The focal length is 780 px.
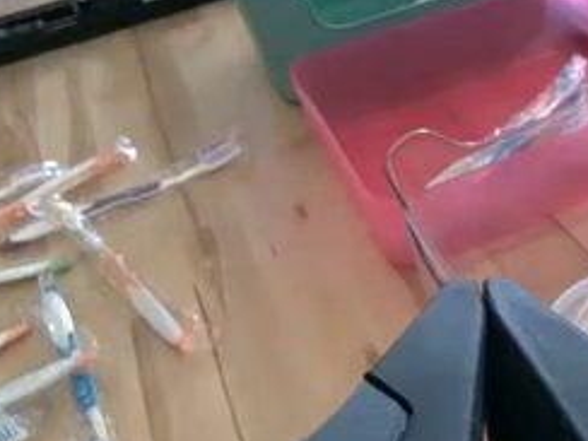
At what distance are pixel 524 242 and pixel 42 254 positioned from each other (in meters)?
0.331

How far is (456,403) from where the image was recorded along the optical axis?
69 millimetres

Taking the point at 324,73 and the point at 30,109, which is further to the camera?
the point at 30,109

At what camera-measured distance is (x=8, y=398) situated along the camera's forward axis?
47.0 cm

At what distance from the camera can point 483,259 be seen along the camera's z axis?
48.1 centimetres

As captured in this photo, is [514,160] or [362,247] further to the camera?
[362,247]

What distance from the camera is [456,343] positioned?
0.083 meters

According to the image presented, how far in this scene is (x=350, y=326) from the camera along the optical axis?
46.7 centimetres

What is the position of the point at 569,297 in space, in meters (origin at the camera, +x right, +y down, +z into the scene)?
(0.095, 0.027, 0.260)

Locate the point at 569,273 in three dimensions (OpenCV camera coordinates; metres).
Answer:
(0.166, 0.032, 0.455)

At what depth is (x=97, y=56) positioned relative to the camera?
79.2 centimetres

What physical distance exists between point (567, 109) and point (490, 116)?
6.3 cm

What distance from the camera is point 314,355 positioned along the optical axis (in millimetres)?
457

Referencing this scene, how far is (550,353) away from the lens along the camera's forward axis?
0.259 feet

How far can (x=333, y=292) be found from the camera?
0.490m

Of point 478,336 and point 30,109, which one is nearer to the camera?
point 478,336

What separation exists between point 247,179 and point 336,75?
0.102 metres

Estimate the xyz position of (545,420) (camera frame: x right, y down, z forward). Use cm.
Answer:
(2.4, 1.9, 7.4)

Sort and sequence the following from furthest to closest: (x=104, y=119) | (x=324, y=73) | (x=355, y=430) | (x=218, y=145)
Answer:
(x=104, y=119) > (x=218, y=145) > (x=324, y=73) > (x=355, y=430)

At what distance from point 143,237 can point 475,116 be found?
258 mm

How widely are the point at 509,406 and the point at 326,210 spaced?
46.2cm

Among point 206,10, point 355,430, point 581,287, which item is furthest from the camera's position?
point 206,10
